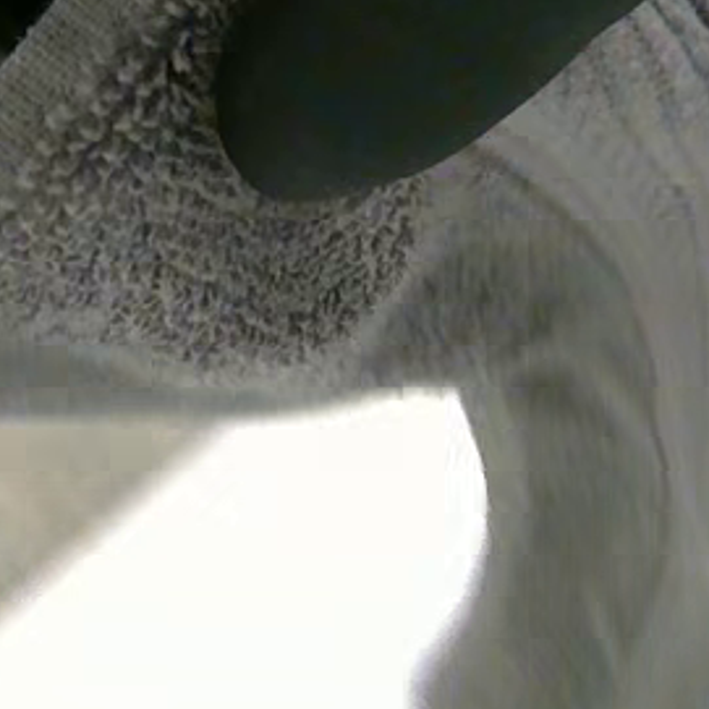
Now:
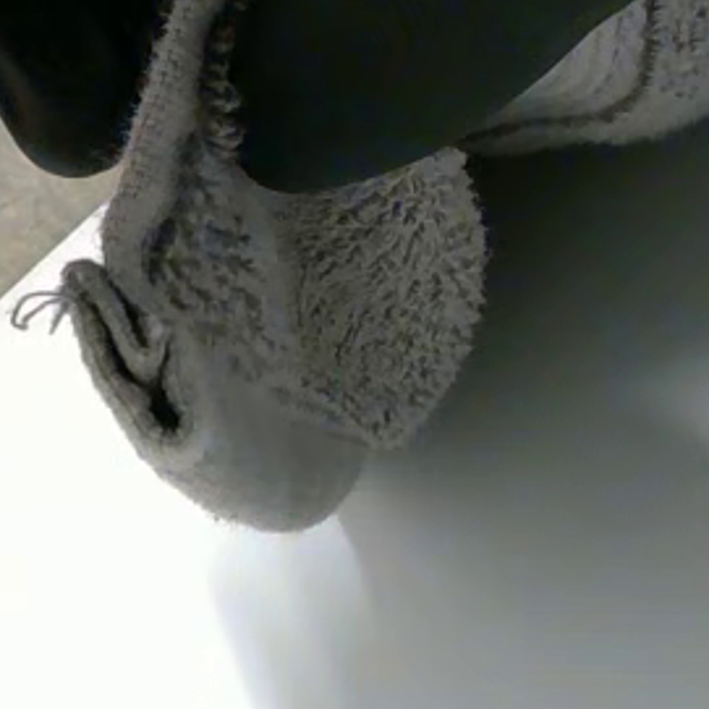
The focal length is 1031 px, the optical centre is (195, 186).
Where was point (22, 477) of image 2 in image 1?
out of view
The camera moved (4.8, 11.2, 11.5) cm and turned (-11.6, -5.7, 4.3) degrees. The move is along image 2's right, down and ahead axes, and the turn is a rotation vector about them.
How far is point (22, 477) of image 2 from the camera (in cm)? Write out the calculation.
In image 1: out of view, so can't triangulate
Depth by eye ~ 41.2 cm
